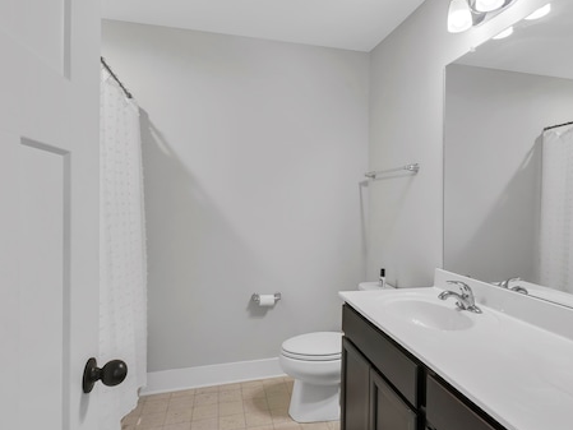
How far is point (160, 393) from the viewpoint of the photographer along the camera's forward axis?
8.26ft

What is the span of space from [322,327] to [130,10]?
97.6 inches

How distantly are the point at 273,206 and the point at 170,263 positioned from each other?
0.80 metres

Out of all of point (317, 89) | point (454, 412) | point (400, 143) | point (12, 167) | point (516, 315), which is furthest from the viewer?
point (317, 89)

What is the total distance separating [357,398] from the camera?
154cm

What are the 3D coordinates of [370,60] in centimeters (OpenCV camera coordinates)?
(66, -120, 269)

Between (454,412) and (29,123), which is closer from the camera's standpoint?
(29,123)

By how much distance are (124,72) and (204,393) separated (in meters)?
2.18

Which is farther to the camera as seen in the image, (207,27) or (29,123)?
(207,27)

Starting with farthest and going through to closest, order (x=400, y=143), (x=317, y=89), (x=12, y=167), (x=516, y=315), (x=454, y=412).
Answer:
(x=317, y=89), (x=400, y=143), (x=516, y=315), (x=454, y=412), (x=12, y=167)

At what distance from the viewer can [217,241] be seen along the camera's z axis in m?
2.59

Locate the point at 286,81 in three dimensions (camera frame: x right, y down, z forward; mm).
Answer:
(11, -982, 2603)

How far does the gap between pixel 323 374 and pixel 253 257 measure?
97 centimetres

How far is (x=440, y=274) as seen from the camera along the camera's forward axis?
1.77 m

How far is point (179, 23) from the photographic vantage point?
7.89 feet

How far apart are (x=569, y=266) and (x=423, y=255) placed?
83 cm

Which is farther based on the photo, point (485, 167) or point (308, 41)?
point (308, 41)

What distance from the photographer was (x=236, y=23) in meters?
2.37

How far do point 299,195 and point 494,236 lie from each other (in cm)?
144

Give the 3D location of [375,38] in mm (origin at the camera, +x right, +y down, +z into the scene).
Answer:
(643, -1258, 2463)

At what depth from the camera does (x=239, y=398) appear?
2.40 metres

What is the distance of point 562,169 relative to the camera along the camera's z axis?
3.91 feet

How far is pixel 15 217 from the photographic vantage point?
51cm
